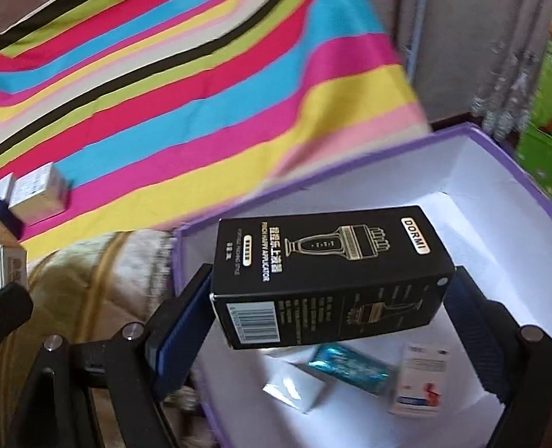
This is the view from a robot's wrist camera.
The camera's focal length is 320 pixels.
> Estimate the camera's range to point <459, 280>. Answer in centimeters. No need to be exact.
9
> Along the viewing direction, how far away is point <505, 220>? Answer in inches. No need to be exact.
10
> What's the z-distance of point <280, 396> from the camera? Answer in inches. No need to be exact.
9
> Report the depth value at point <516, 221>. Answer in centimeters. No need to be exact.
24
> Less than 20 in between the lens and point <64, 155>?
yes
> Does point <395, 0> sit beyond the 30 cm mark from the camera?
yes
